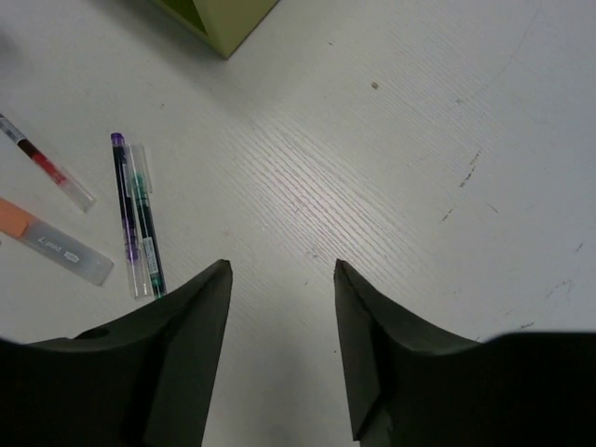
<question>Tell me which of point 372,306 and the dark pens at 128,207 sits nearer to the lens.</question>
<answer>Point 372,306.</answer>
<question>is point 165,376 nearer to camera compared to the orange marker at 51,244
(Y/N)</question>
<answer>Y.</answer>
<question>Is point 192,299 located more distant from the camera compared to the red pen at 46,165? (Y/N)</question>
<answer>N.</answer>
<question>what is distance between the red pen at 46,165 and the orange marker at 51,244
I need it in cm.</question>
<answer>About 7.2 cm.</answer>
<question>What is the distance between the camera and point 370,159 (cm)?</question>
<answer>About 30.8 cm.</answer>
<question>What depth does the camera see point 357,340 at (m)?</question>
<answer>About 0.102 m.</answer>
